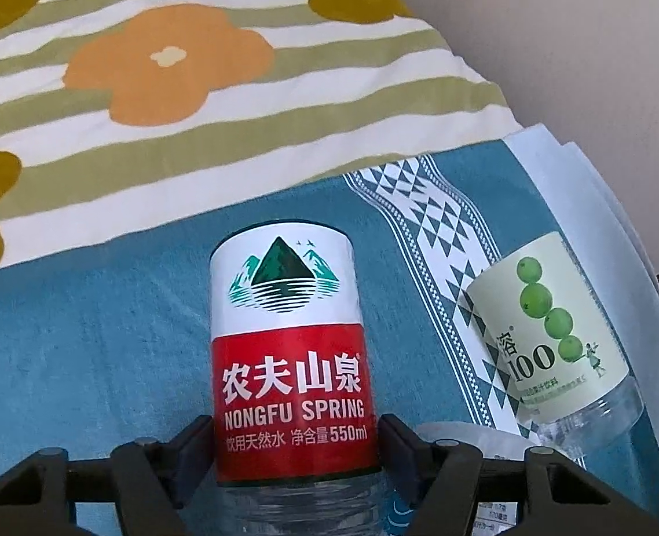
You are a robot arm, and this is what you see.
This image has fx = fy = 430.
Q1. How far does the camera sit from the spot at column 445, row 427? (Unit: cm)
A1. Around 15.6 centimeters.

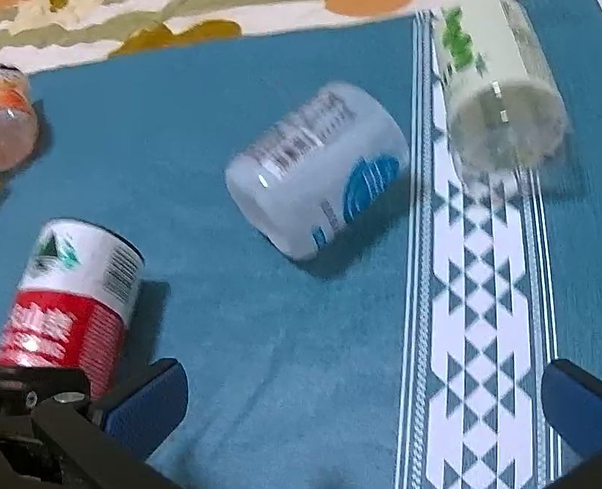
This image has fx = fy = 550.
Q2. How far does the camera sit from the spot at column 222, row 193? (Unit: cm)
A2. Around 33.1 centimeters.

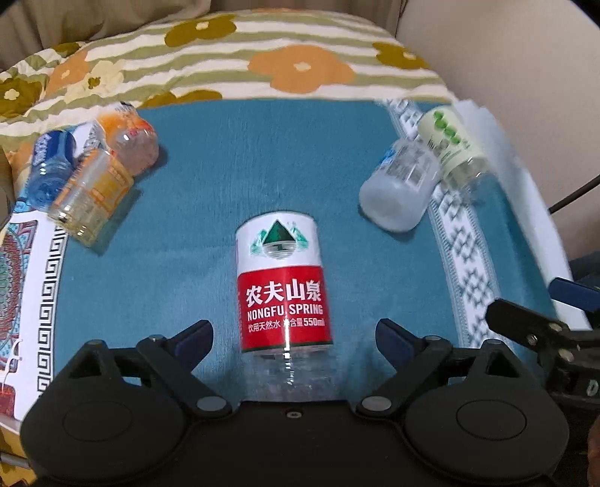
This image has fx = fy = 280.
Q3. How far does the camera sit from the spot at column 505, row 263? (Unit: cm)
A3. Around 26.0 centimeters.

